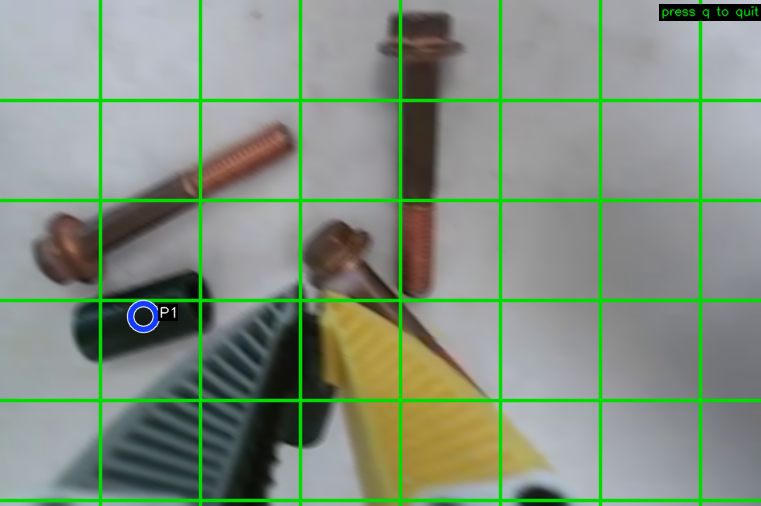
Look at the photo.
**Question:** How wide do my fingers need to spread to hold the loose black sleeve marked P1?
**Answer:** Around 0.7 inches, I'd say.

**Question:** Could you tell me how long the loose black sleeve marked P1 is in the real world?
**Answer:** Estimated 1.6 inches.

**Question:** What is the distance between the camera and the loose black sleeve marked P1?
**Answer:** The loose black sleeve marked P1 sits about 6.7 inches away.

